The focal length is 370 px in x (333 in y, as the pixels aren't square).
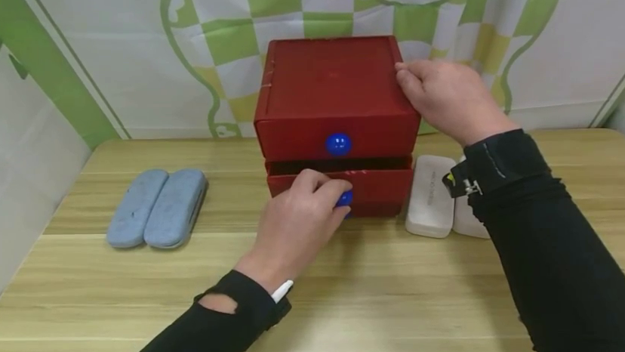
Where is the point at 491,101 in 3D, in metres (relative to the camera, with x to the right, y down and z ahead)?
(0.179, -0.082, 0.366)

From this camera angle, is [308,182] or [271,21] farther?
[271,21]

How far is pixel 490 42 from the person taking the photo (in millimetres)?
580

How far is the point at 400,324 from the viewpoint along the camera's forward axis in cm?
45.3

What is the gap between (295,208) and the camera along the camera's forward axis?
38.7 cm

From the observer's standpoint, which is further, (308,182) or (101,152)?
(101,152)

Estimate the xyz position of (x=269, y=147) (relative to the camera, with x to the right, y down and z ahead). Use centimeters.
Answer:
(-5.1, -3.7, 45.0)

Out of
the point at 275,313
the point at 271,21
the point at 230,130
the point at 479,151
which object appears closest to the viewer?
the point at 479,151

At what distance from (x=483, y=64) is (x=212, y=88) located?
450mm

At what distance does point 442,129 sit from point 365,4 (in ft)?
0.876

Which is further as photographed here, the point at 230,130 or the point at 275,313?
the point at 230,130

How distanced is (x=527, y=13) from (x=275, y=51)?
0.363 m

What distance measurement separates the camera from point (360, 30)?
56.8cm

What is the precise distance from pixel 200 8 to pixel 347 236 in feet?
1.340

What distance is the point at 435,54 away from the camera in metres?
0.569

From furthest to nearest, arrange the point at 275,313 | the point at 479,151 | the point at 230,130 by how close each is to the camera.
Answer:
the point at 230,130, the point at 275,313, the point at 479,151

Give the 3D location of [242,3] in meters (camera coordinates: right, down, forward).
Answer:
(-0.095, -0.259, 0.514)

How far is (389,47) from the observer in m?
0.513

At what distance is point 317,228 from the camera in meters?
0.390

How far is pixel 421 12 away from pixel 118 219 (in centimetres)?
56.6

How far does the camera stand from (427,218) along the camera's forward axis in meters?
0.520

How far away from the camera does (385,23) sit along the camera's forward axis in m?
0.576

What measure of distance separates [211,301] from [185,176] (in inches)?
12.51
